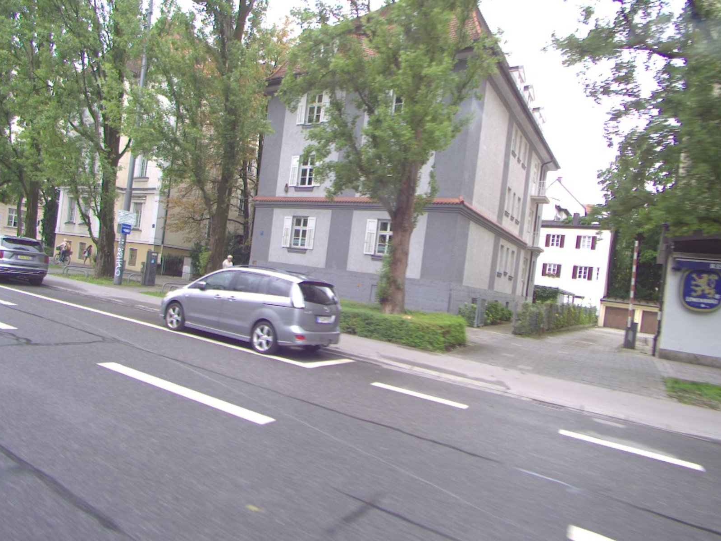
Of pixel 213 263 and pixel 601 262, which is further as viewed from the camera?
pixel 601 262

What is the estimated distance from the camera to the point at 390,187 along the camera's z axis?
536 inches

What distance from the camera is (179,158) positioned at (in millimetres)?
16796

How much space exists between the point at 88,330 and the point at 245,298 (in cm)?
306

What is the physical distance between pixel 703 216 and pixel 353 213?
52.3ft

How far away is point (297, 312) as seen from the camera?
837cm

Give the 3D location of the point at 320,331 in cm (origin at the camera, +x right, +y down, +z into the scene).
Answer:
(-79, 116, 874)

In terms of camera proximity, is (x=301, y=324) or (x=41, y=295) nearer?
(x=301, y=324)

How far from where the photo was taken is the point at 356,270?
886 inches

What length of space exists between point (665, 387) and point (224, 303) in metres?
9.67

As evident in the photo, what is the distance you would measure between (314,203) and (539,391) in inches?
703

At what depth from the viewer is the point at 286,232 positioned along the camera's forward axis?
2522 centimetres

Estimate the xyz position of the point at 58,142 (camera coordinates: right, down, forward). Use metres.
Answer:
(-15.02, -6.13, 22.22)

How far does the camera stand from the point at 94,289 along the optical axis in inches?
673

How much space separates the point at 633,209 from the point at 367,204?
43.1 ft

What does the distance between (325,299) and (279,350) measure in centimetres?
139

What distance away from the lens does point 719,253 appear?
14796 millimetres

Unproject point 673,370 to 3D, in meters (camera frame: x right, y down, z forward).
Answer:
(8.79, 2.71, 12.44)

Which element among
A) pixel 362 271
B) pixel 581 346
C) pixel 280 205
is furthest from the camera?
pixel 280 205

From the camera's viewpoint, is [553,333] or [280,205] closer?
[553,333]

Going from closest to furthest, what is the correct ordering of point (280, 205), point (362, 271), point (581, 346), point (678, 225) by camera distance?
point (678, 225)
point (581, 346)
point (362, 271)
point (280, 205)

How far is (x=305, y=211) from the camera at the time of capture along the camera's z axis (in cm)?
2462

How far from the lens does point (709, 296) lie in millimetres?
14795
